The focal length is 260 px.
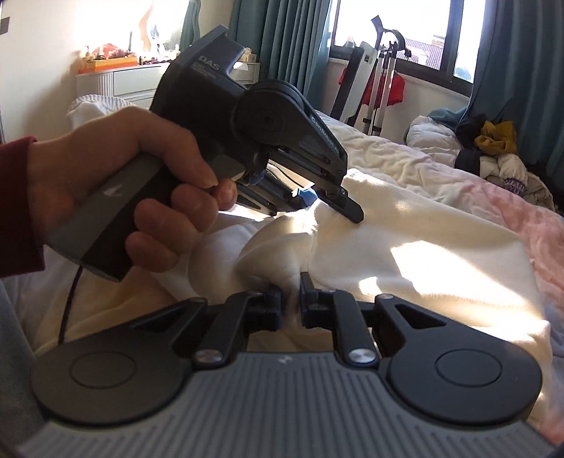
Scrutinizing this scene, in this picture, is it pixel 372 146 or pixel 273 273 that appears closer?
pixel 273 273

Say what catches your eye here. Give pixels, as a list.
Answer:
- cream garment (423,254)
- window (429,26)

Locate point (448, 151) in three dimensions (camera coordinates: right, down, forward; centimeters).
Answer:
(68.7, -29.2, 94.4)

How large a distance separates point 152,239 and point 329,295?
0.300 ft

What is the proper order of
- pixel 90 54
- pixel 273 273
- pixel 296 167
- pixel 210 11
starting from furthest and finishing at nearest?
pixel 210 11 > pixel 90 54 > pixel 296 167 > pixel 273 273

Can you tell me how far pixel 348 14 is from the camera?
138.5 cm

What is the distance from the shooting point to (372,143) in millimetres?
558

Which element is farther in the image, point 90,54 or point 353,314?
point 90,54

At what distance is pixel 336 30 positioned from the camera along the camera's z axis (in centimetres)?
147.4

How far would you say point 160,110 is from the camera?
0.140m

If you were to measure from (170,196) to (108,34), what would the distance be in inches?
63.66

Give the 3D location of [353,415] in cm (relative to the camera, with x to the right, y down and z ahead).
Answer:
(1.2, 3.7, 3.8)

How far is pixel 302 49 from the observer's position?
1.489m

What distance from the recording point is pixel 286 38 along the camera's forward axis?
1516mm

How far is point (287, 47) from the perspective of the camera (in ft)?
5.087

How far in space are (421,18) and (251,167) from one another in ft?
6.084

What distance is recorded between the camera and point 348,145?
54.3cm

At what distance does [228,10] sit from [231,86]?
213.1 cm
